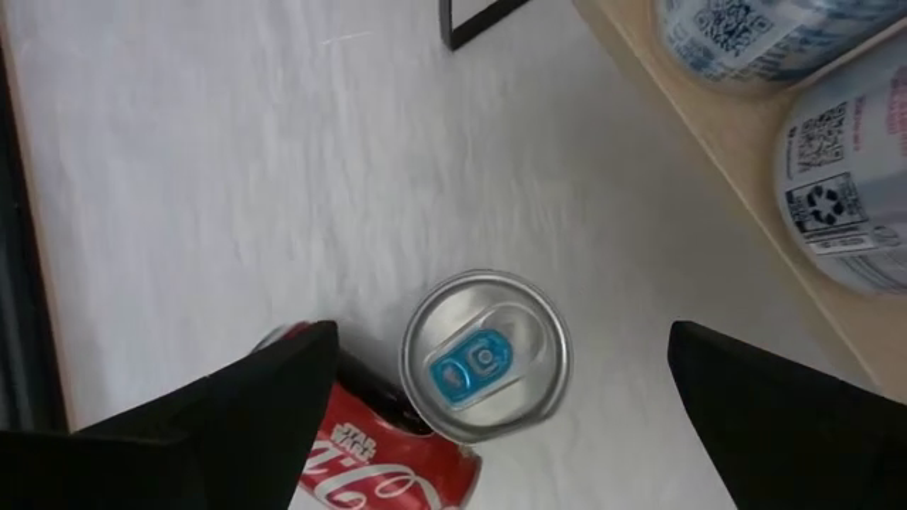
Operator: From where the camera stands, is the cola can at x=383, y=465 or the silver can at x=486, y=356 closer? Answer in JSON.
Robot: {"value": "silver can"}
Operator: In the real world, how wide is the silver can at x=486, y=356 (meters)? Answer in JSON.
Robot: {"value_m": 0.052}
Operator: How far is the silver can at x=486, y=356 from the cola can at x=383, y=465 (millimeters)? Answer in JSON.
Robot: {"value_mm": 98}
